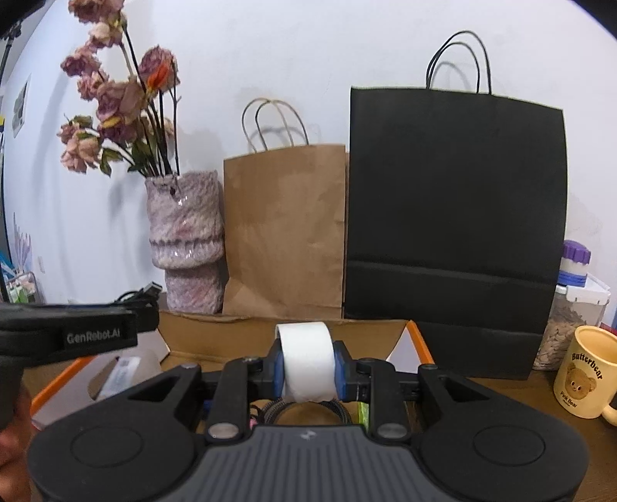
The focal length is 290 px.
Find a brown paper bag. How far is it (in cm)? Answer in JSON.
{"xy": [284, 195], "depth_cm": 37.9}
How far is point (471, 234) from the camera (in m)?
0.264
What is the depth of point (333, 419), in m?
0.251
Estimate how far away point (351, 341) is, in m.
0.314
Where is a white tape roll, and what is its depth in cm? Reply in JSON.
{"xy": [305, 342], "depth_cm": 12.2}
